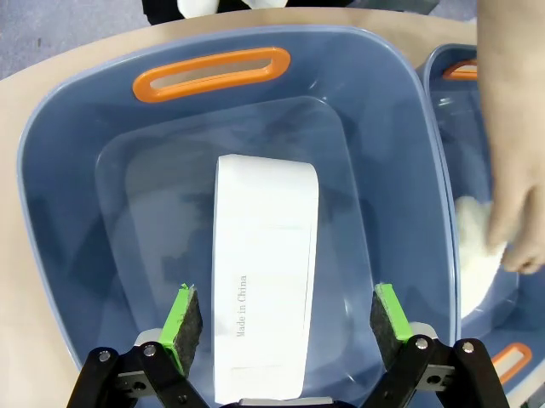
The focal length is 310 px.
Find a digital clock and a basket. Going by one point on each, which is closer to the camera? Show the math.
Digital clock: at (265, 256), depth: about 13.5 cm
Basket: at (77, 188), depth: about 16.0 cm
Comparison: 13.5 < 16.0
Closer to the camera: digital clock
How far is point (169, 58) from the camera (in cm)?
12.4
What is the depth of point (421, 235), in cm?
16.4
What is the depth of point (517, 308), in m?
0.26
